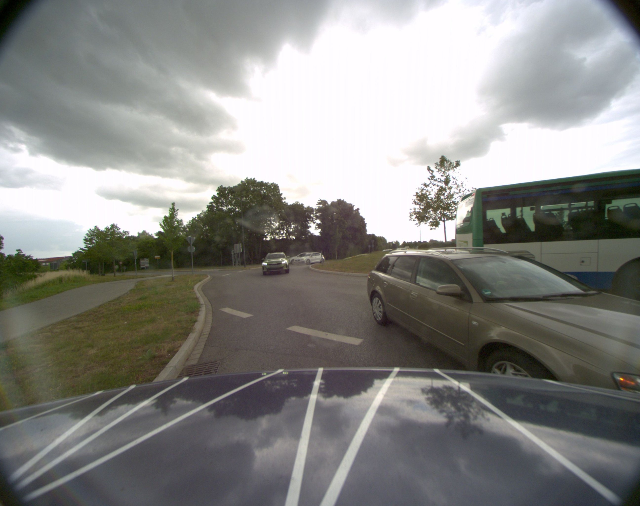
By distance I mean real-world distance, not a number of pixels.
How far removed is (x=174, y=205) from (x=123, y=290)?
6142mm

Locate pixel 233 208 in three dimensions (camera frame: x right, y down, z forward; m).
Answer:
(-18.71, -10.07, 48.19)

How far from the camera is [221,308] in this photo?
718cm

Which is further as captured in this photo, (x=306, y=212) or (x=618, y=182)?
(x=306, y=212)

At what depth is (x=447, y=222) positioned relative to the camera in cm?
705

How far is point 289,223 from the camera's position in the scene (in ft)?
177

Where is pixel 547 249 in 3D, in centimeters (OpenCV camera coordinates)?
(547, -15, 545)

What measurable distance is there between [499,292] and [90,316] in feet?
32.5

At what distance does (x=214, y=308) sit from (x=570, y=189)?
998 cm

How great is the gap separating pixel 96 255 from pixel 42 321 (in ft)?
101

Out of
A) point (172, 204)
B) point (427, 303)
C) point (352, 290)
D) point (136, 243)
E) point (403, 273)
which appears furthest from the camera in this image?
point (136, 243)

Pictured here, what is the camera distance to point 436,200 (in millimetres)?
18907

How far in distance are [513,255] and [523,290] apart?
389cm

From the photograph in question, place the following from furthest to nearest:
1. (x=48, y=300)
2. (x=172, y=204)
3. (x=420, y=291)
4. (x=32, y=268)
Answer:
1. (x=32, y=268)
2. (x=172, y=204)
3. (x=48, y=300)
4. (x=420, y=291)

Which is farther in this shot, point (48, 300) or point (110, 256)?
point (110, 256)

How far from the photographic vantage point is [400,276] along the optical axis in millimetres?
4117

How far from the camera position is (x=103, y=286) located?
15.7 meters

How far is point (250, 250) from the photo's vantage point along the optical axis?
145ft

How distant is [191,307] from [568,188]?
1040 centimetres

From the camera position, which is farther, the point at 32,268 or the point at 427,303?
the point at 32,268

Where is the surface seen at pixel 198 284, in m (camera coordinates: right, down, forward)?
(-7.03, 1.67, 12.86)

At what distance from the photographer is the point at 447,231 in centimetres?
687

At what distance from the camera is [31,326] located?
5836 mm
